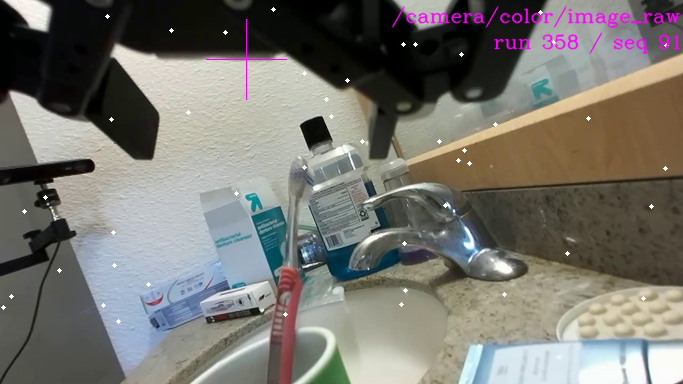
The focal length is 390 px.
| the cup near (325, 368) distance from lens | 0.15 m |
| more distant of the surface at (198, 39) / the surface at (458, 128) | The surface at (458, 128) |
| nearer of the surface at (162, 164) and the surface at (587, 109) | The surface at (587, 109) |
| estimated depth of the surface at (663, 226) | 0.25 m |
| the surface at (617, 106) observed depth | 0.25 m |
